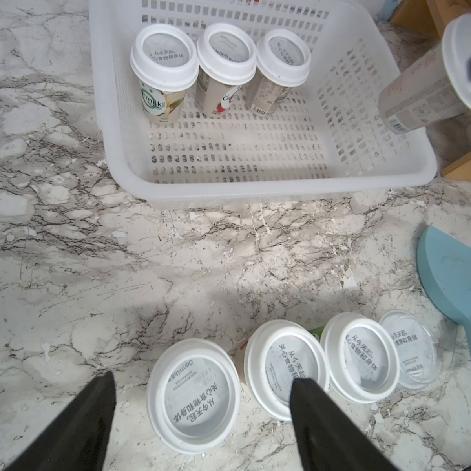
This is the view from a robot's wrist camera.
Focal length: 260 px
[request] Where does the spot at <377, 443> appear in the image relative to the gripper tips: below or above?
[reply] below
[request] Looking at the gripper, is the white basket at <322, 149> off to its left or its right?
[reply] right
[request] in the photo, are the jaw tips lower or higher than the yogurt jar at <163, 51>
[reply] lower
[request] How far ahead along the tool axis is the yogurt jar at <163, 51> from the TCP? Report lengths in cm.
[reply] 26.6
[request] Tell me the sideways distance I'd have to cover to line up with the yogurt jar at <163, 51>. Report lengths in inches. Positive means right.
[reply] -1.6
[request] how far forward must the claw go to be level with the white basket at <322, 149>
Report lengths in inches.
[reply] 13.4
